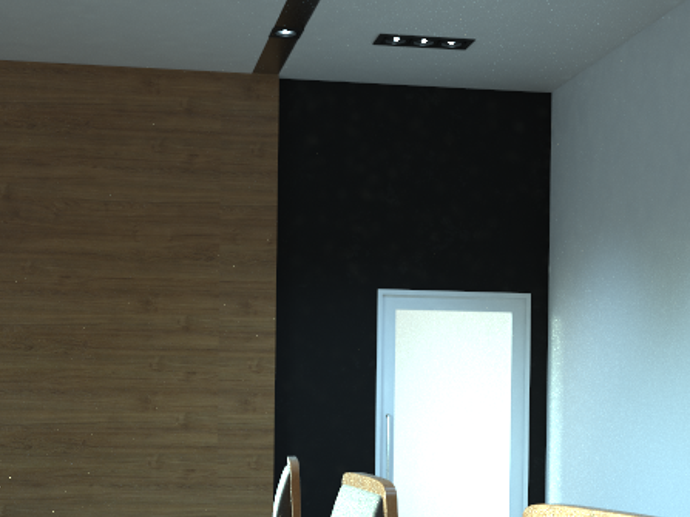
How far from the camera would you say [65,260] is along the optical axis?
389 inches

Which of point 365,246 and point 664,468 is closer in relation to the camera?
point 664,468

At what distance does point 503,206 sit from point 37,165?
3.51m

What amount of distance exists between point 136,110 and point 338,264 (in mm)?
1860

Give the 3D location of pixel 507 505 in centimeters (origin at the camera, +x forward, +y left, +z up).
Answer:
(1041, -125, -190)

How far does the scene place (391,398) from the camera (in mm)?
10307

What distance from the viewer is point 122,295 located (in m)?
9.93

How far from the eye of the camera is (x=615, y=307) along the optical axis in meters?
9.27

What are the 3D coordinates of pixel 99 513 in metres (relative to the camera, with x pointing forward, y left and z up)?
(9.72, 1.78, -1.84)

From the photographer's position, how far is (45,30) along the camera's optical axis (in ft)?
30.2

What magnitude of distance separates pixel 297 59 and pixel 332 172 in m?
0.96

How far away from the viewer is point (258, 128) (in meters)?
10.2

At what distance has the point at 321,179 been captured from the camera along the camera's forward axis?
409 inches

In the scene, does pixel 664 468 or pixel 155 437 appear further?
pixel 155 437

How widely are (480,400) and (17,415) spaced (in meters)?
3.47

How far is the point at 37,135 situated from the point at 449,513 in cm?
414

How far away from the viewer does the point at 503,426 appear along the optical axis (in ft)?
34.4

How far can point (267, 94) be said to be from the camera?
10282mm

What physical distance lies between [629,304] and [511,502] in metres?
2.15

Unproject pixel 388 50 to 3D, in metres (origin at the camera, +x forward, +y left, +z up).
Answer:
(9.61, -0.29, 1.41)

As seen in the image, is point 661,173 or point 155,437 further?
point 155,437
